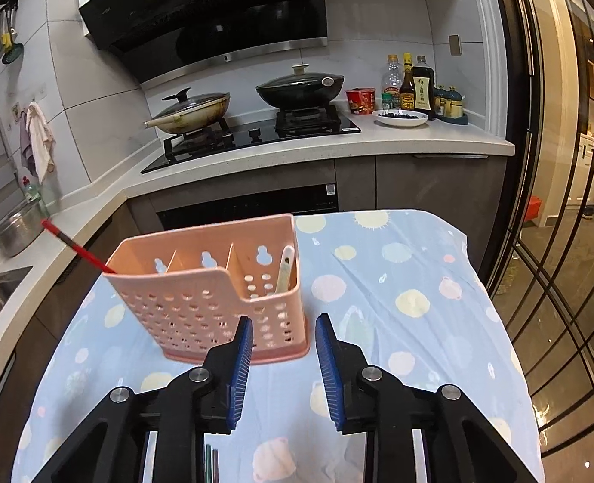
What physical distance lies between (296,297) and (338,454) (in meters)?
0.153

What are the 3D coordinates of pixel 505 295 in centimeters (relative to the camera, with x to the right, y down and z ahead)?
(108.4, 25.3, 104.7)

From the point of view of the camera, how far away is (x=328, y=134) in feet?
2.498

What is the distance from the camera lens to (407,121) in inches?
29.38

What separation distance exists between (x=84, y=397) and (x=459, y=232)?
689mm

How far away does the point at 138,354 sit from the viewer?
0.287 meters

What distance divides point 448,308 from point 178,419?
1.081 ft

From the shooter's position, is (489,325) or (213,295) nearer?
(213,295)

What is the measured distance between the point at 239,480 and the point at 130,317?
0.290 m

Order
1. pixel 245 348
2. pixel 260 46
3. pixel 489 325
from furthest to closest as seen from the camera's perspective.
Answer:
1. pixel 260 46
2. pixel 489 325
3. pixel 245 348

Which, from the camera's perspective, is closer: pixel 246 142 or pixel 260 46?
pixel 246 142

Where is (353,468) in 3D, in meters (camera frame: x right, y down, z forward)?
(0.053, 0.196, 0.166)

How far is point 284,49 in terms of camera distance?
942 mm

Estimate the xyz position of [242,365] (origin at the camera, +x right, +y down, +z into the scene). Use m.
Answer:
(-0.019, 0.045, 0.088)

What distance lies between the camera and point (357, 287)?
34.6cm

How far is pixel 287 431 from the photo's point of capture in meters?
0.204

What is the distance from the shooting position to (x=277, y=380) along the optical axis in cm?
25.2

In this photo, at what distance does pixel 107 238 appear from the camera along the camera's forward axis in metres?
0.652

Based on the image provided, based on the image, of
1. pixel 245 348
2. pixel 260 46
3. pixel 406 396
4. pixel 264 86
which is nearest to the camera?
pixel 406 396

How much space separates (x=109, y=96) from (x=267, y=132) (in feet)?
2.312

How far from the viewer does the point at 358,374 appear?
7.8 cm

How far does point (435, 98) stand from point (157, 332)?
1166 millimetres

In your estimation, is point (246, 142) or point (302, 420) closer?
point (302, 420)
